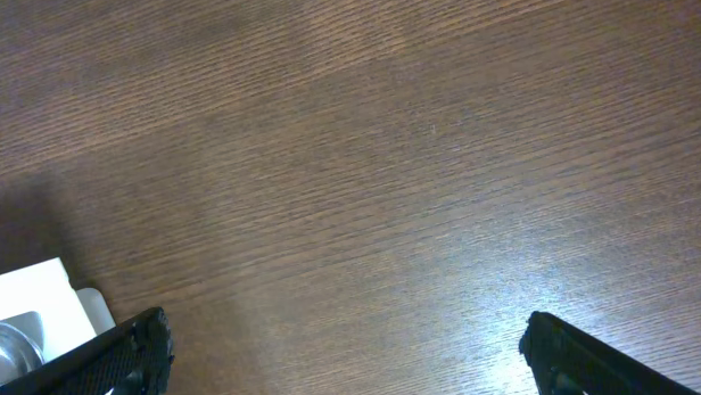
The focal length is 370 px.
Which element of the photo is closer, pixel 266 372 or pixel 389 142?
pixel 389 142

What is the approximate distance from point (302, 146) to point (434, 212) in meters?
0.084

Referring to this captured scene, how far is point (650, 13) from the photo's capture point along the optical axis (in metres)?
0.195

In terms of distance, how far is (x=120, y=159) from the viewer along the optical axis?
0.205m

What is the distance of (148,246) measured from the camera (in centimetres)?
21.4

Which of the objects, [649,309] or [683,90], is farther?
[649,309]

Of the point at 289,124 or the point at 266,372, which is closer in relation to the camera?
the point at 289,124

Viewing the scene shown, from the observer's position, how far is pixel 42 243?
0.698 ft

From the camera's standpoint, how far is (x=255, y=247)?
0.704 ft

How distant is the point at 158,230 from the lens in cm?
21.2

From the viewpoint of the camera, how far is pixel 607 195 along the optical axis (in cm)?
21.1

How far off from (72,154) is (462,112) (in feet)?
0.720

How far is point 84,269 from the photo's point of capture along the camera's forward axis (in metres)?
0.216

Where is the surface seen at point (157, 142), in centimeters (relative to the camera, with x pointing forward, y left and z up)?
(20.4, 10.8, 3.0)

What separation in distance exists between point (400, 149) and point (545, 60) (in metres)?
0.091

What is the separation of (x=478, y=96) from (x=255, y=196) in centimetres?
13.6

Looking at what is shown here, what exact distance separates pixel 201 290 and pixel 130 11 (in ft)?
0.522

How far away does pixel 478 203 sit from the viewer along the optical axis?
8.31 inches

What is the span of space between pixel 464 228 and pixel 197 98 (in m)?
0.167

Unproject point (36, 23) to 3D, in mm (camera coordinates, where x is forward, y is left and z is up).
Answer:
(193, 167, 93)

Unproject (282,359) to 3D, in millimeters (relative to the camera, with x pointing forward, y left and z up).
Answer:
(227, 42, -99)
